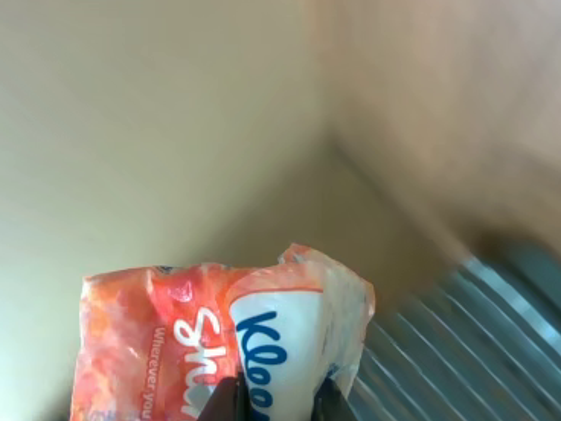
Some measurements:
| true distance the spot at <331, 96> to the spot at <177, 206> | 25.4 cm |
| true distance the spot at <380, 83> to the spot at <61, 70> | 29.5 cm |
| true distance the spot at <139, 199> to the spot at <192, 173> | 7.5 cm |
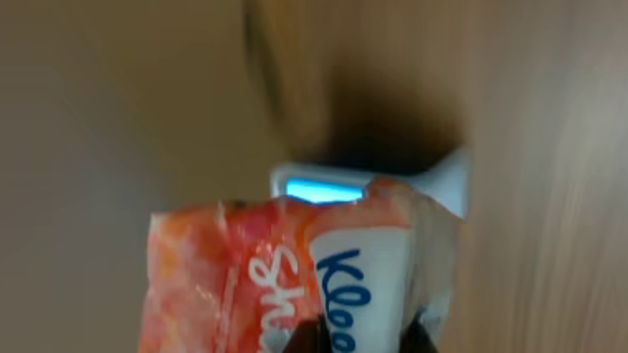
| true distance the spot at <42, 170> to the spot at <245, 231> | 25.8 cm |
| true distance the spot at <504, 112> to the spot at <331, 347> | 27.1 cm |
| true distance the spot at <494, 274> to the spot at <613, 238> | 12.0 cm |
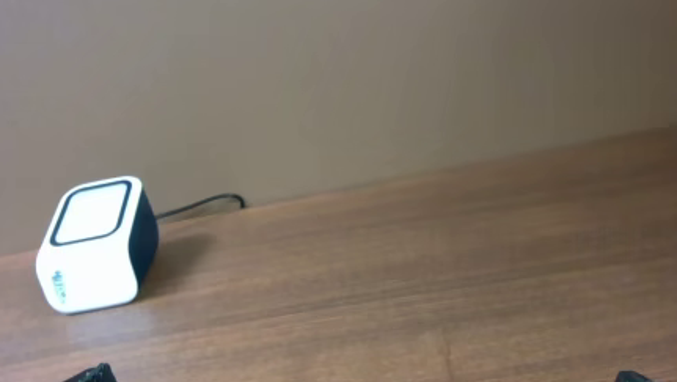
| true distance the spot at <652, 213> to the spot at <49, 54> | 63.5 cm |
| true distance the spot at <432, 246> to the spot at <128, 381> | 28.2 cm |
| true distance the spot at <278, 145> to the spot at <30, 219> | 32.4 cm |
